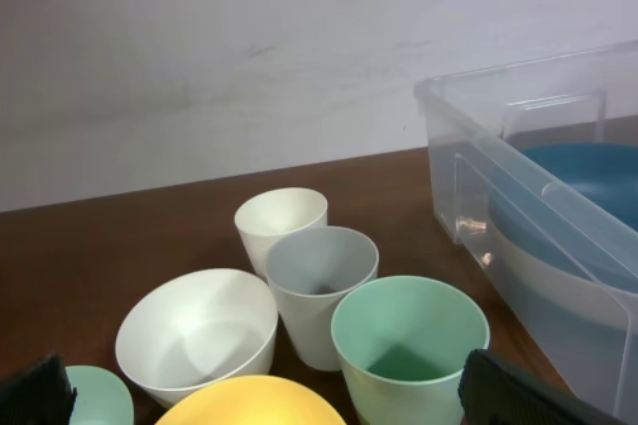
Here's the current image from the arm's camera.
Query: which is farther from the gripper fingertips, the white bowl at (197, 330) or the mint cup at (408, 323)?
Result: white bowl
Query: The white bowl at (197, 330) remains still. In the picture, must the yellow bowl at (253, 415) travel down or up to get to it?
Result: up
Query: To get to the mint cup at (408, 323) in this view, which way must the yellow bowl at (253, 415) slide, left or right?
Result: right
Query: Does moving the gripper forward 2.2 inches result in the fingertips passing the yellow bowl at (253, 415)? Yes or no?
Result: No.
